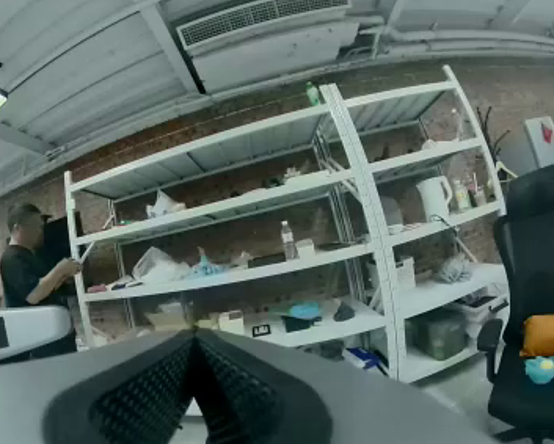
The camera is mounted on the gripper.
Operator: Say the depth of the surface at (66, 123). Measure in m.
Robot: Relative to the camera, the surface at (66, 123) sits at a depth of 1.73 m.
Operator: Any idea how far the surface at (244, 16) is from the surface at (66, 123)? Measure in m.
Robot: The straight-line distance between the surface at (244, 16) and the surface at (66, 123) is 2.11 m.
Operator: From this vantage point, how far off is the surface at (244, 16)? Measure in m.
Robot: The surface at (244, 16) is at a depth of 1.29 m.
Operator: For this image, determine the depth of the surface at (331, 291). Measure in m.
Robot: In camera coordinates, the surface at (331, 291) has a depth of 1.89 m.
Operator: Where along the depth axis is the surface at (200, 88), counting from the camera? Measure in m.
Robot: From where the picture was taken, the surface at (200, 88) is about 1.93 m away.
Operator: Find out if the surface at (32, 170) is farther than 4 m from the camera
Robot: No
